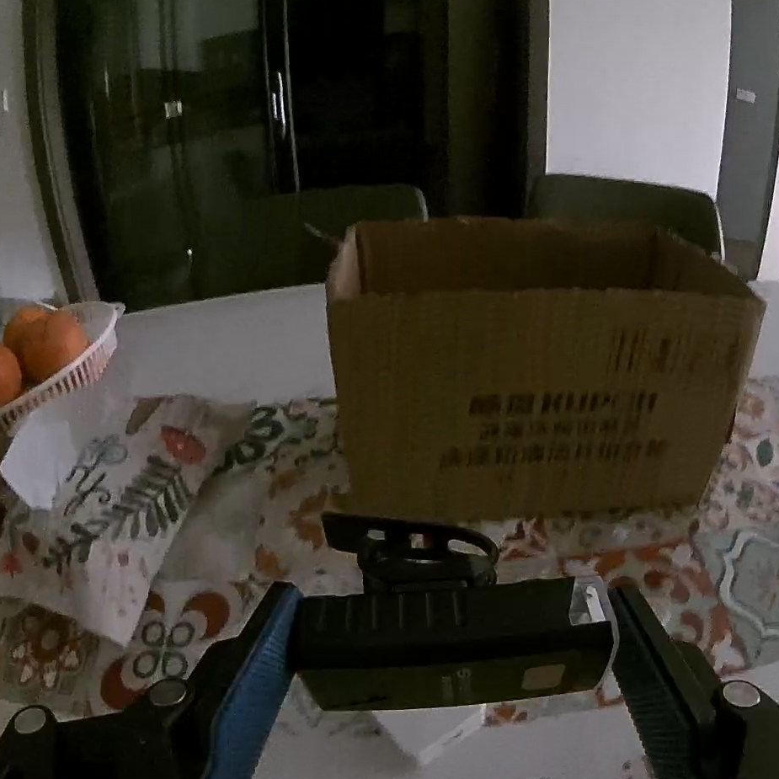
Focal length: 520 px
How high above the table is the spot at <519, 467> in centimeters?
It's 5 cm up.
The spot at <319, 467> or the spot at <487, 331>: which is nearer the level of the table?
The spot at <319, 467> is lower.
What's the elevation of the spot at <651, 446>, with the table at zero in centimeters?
It's 6 cm up.
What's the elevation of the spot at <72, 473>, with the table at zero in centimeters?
It's 7 cm up.
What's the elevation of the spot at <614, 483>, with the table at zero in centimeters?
It's 3 cm up.
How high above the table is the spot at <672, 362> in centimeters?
It's 11 cm up.
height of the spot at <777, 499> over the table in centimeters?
It's 0 cm up.
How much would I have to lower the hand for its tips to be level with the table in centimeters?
The drop is 13 cm.
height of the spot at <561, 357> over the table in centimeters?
Its height is 12 cm.
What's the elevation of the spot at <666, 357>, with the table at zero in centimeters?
Its height is 12 cm.
